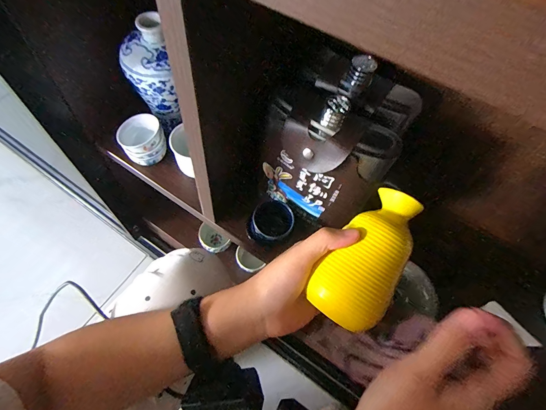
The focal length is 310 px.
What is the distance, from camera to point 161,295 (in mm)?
330

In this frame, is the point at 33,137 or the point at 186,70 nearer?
the point at 186,70

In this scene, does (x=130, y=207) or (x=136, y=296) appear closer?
(x=136, y=296)

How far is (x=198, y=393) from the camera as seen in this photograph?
27.2cm

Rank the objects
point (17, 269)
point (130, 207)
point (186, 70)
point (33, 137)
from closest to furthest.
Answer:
1. point (186, 70)
2. point (130, 207)
3. point (17, 269)
4. point (33, 137)

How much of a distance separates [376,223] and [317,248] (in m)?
0.056

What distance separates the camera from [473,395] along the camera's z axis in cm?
20.8

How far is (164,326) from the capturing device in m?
0.282

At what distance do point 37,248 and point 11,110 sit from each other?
48.7 cm

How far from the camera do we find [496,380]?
20.9 centimetres

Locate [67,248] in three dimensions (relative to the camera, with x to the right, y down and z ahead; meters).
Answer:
(-0.717, 0.152, 1.025)

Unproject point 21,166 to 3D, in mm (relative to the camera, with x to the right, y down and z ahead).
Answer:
(-823, -126, 950)

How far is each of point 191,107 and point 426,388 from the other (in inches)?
10.38

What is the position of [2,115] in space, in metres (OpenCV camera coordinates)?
(-0.930, -0.308, 0.995)

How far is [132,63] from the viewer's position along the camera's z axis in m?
0.411

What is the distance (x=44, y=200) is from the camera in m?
0.982

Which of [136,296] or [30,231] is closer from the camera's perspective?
[136,296]

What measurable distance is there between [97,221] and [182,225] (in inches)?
18.16

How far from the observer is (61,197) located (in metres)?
1.006

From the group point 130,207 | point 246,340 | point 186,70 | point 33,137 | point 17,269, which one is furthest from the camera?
point 33,137

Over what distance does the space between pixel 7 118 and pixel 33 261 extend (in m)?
0.505

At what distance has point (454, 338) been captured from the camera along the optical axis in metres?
0.206

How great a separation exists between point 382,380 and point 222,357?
0.132 m
